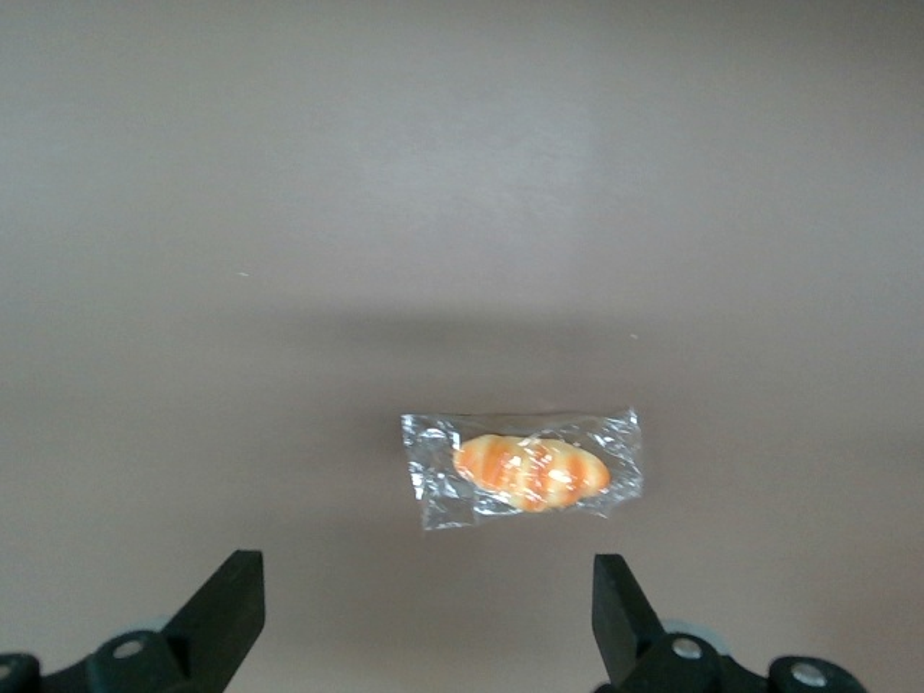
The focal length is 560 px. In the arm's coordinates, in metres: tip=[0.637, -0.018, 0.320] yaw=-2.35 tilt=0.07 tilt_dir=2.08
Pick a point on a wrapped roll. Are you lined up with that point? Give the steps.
Wrapped roll: pixel (527, 471)
Going straight down, the gripper lands at: (456, 329)
Gap right in the image ≈ 0.057 m
Gap up in the image ≈ -0.112 m
Image right, in the arm's axes = (cos(yaw), sin(yaw)) = (cos(-2.35), sin(-2.35)) = (-0.703, -0.711)
Image up, in the arm's axes = (-sin(yaw), cos(yaw)) = (0.711, -0.703)
Move = gap right × image right + gap up × image up = 0.057 × (-0.703, -0.711) + (-0.112) × (0.711, -0.703) = (-0.120, 0.038) m
New position = tip + move = (0.637, -0.018) + (-0.120, 0.038) = (0.517, 0.020) m
Distance to move = √((-0.120)² + 0.038²) = 0.126 m
Lined up (within 0.02 m)? 0.126 ≥ 0.02, so no
